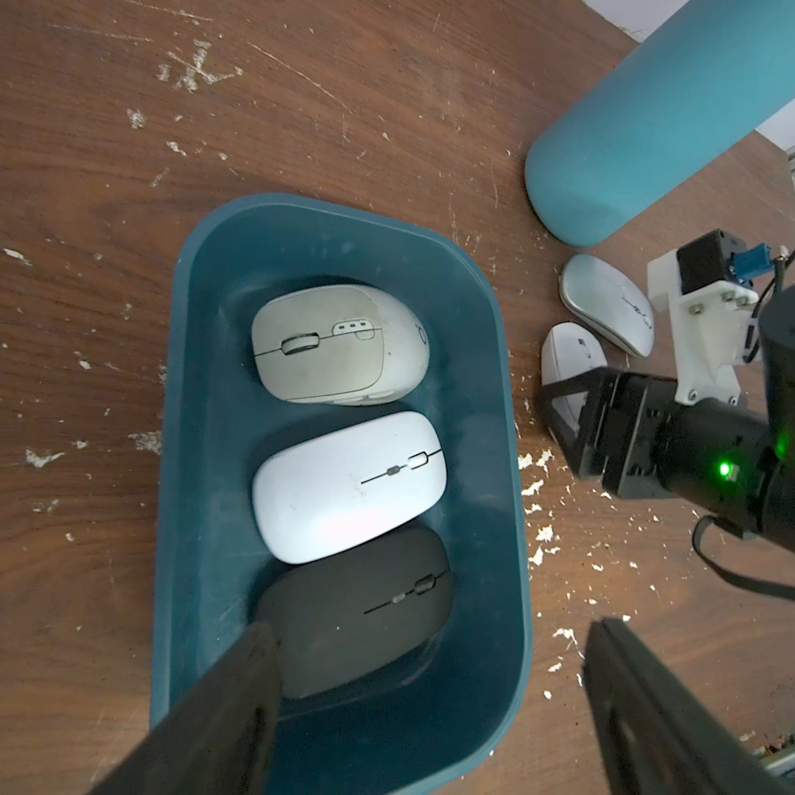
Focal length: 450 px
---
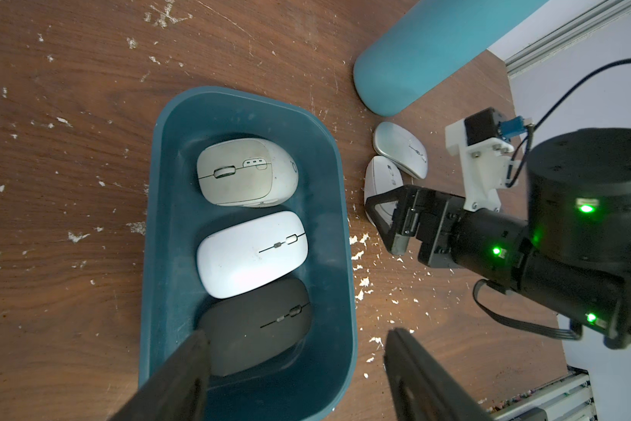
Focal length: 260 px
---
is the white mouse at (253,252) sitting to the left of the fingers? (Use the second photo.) Yep.
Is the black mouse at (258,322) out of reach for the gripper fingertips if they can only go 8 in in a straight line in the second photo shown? Nope.
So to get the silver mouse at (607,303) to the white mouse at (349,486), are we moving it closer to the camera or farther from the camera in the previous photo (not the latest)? closer
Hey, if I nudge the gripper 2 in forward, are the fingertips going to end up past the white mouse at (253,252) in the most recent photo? Nope.
